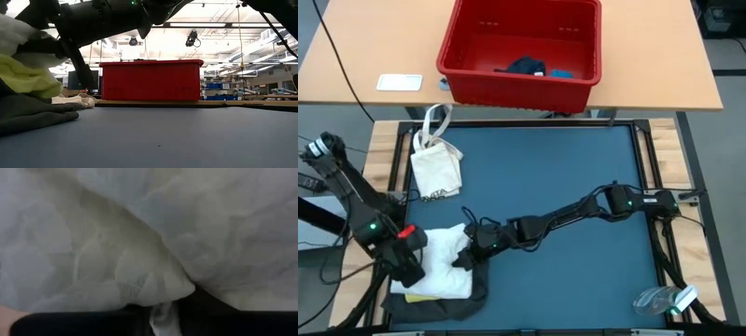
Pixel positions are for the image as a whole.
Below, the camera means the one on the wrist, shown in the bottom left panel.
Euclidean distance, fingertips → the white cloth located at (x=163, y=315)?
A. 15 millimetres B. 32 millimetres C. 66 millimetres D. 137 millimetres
B. 32 millimetres
